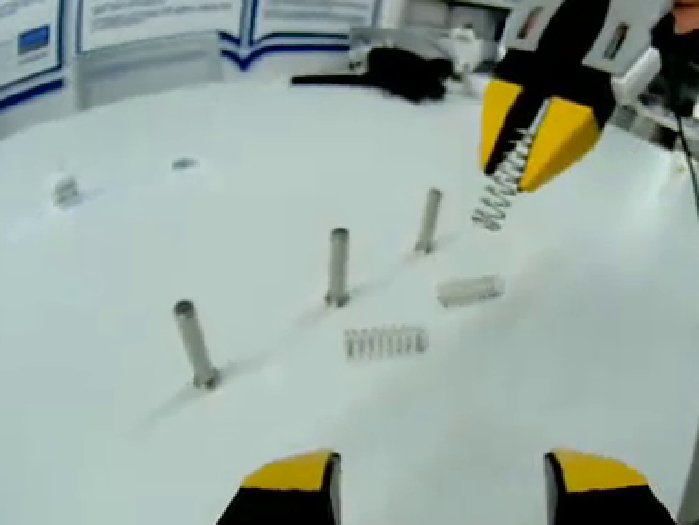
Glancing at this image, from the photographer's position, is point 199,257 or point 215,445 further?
point 199,257

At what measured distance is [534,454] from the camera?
0.180 metres

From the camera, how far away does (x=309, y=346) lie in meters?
0.244

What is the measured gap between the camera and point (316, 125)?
635 millimetres

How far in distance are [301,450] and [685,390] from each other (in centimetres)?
28.4

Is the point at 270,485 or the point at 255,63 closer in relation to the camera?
the point at 270,485

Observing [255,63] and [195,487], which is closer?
[195,487]

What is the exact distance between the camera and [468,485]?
16.7 centimetres

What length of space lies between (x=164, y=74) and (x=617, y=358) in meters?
1.107

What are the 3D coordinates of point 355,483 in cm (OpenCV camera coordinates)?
(-0.2, 10.7, 16.9)

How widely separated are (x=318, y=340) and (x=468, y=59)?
2.579 metres

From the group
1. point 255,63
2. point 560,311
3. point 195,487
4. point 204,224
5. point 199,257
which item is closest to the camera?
point 195,487

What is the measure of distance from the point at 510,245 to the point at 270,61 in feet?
7.388

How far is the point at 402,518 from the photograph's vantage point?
0.505 ft

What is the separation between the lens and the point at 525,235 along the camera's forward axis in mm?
383

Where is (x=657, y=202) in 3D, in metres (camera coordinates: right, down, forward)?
(0.571, -0.121, 0.558)

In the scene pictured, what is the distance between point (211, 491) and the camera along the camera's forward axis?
0.160 metres

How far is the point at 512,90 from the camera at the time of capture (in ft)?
0.527

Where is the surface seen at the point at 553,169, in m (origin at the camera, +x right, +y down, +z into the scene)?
(0.088, -0.042, 0.151)

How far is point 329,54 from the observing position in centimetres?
235.9

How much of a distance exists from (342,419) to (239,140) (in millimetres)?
468

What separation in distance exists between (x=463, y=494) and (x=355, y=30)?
265.5 centimetres

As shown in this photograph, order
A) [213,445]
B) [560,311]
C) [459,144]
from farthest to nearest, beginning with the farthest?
[459,144] → [560,311] → [213,445]
